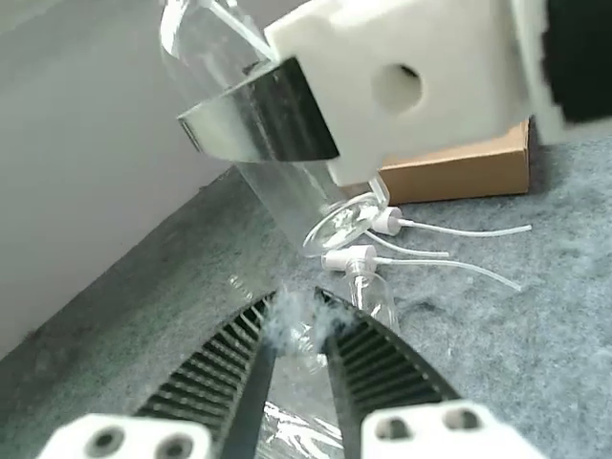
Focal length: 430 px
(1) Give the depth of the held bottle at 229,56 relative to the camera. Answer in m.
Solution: 0.146 m.
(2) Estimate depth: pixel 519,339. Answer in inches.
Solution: 10.3 in.
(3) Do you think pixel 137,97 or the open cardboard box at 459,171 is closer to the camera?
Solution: The open cardboard box at 459,171.
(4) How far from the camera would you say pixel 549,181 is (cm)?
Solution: 33.9 cm.
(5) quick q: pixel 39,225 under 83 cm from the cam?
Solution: Yes.
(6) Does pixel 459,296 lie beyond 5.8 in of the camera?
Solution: Yes.
